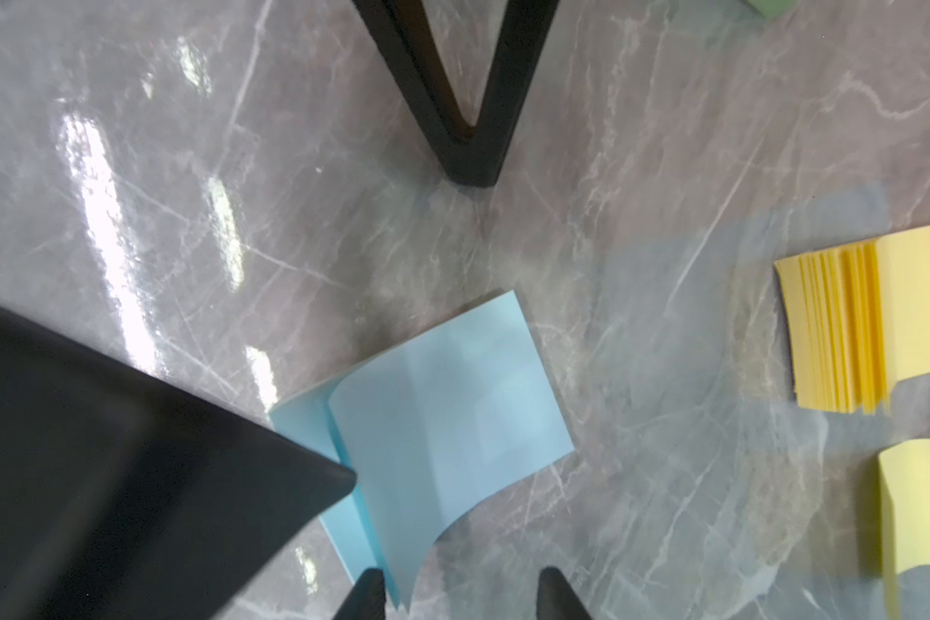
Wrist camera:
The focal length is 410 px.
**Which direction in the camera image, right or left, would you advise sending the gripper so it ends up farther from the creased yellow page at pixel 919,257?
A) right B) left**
B

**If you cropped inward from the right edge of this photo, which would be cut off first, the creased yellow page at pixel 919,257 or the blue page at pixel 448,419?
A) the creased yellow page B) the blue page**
A

